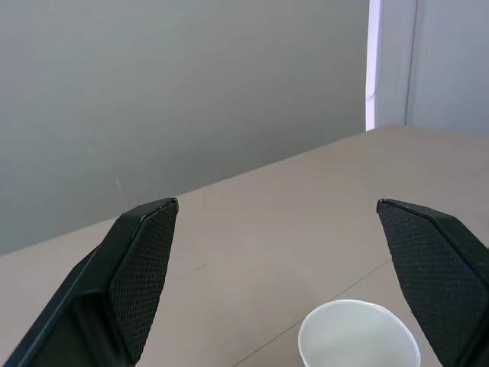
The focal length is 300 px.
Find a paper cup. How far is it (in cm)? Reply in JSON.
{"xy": [347, 332], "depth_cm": 22.9}
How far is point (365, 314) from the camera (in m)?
0.22
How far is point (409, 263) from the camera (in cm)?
8.5
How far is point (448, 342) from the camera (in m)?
0.07
